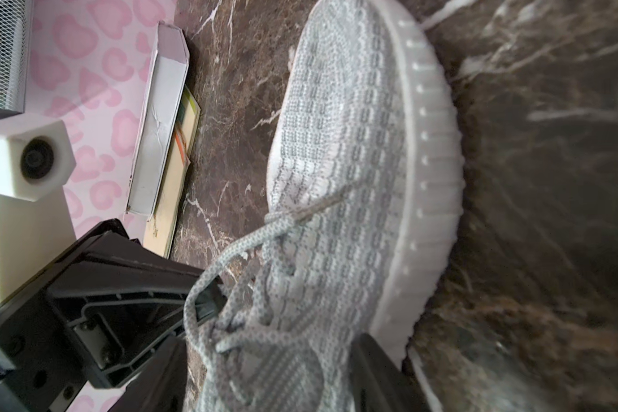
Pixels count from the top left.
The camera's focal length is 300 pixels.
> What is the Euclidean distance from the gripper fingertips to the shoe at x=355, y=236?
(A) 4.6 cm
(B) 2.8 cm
A
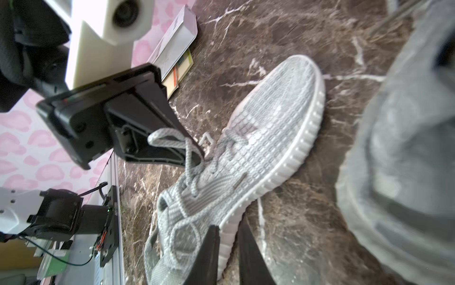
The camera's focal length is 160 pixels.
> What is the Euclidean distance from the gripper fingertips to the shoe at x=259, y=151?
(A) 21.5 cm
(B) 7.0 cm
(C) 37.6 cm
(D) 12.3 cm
B
